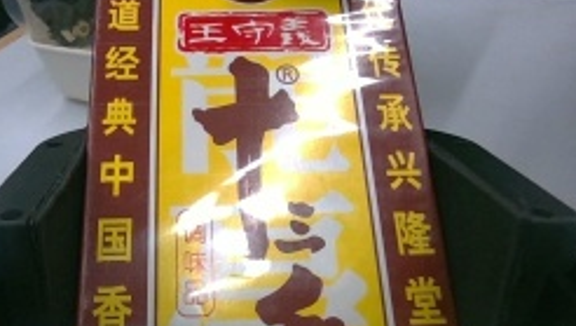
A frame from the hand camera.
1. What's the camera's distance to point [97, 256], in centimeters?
Around 6.9 centimeters
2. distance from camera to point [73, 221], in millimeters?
Around 70 millimeters
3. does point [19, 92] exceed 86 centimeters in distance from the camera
No
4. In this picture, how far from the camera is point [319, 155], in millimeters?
Around 81 millimeters
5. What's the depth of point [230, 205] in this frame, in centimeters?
Around 7.6 centimeters
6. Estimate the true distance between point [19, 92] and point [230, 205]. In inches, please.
Around 14.7 inches
